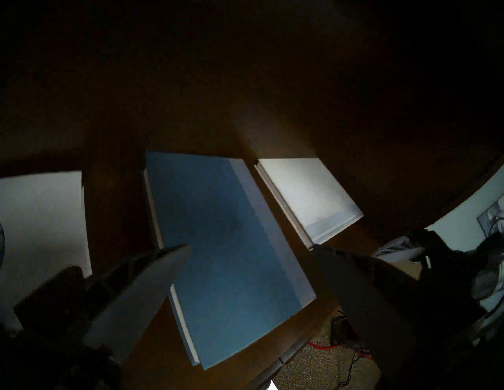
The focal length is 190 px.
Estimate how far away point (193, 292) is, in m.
0.158
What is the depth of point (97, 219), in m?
0.180
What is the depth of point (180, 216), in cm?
19.7
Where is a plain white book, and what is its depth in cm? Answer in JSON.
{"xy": [308, 194], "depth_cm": 36.9}
